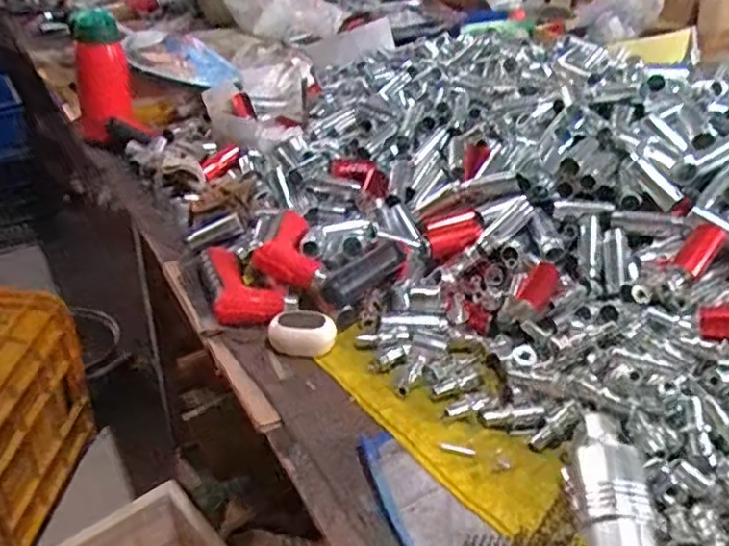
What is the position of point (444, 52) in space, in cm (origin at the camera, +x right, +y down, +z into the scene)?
(14.1, -38.7, 113.8)

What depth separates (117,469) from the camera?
1217 millimetres

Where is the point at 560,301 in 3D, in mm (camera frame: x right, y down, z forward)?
(192, 28, 635)

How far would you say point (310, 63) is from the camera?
116.6cm

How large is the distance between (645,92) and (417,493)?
21.74 inches

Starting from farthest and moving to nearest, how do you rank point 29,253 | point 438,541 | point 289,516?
point 29,253 → point 289,516 → point 438,541

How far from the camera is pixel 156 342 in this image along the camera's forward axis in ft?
3.901

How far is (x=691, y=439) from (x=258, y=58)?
41.84 inches

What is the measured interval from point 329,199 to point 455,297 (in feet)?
0.751

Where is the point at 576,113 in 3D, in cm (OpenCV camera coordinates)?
(24.7, -18.6, 75.7)

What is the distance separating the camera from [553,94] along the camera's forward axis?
83.4 centimetres

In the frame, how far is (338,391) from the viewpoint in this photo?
591 mm

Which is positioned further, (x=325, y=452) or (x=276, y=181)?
(x=276, y=181)

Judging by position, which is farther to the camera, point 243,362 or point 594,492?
point 243,362

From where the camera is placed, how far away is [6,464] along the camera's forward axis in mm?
930

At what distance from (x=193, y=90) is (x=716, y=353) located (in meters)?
0.911

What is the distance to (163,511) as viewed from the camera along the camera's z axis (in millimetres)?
810

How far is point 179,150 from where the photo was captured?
878mm

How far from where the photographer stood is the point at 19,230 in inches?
70.36

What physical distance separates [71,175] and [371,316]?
5.148 feet

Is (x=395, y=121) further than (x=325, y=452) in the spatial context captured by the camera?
Yes

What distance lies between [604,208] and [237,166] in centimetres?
48.0

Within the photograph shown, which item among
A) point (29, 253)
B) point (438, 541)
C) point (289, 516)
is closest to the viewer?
point (438, 541)
